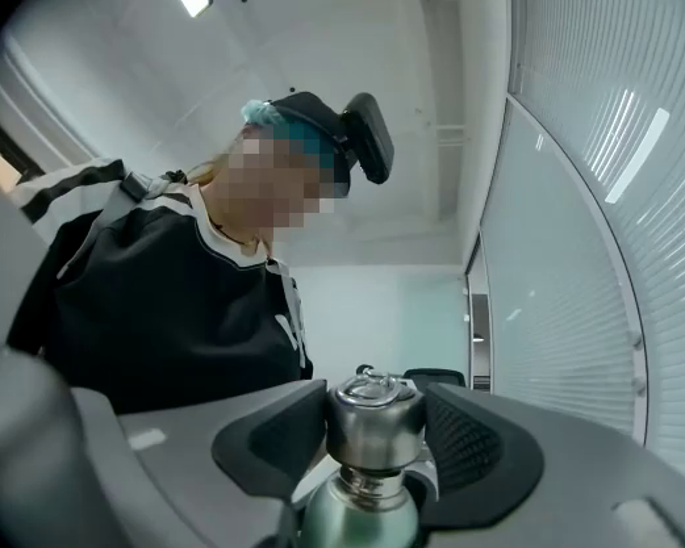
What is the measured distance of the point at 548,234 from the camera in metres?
0.50

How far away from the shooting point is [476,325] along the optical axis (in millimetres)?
1905

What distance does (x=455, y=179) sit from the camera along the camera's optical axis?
2.32 metres

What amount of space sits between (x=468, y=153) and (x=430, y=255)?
4.687ft

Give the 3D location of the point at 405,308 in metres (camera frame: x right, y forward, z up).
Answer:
(0.807, 2.437, -0.440)

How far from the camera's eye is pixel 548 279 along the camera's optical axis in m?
0.51

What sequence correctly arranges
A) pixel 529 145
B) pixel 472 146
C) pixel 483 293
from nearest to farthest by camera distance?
1. pixel 529 145
2. pixel 472 146
3. pixel 483 293

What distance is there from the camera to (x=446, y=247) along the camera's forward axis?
260.4 centimetres

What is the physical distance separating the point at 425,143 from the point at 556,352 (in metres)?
2.33

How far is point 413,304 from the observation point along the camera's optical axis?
7.927ft

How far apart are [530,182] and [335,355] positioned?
262.2 centimetres

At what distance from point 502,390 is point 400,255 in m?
2.25

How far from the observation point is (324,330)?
2.78m

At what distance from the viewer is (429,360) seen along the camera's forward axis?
6.633 ft

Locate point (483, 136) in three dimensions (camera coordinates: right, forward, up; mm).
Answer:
(1007, 1109, 1076)

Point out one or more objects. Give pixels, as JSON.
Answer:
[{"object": "steel lid", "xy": [377, 430]}]

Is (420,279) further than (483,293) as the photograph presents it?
Yes

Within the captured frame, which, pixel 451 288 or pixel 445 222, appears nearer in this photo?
pixel 451 288
